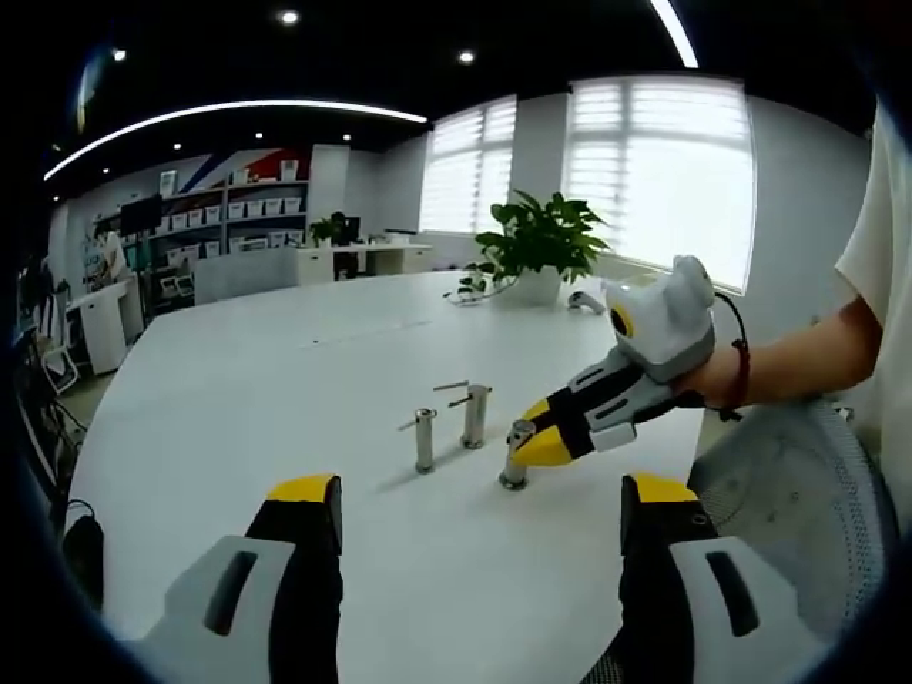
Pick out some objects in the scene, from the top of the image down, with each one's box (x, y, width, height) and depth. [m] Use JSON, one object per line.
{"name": "white window blind", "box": [419, 97, 97, 137], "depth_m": 3.359}
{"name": "white storage bin", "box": [281, 160, 18, 21], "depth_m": 3.656}
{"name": "green potted plant", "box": [457, 190, 153, 115], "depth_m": 0.840}
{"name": "white storage bin", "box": [265, 198, 17, 17], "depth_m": 3.747}
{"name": "white storage bin", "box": [247, 200, 17, 18], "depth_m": 3.525}
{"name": "green potted plant", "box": [309, 212, 34, 35], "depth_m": 2.938}

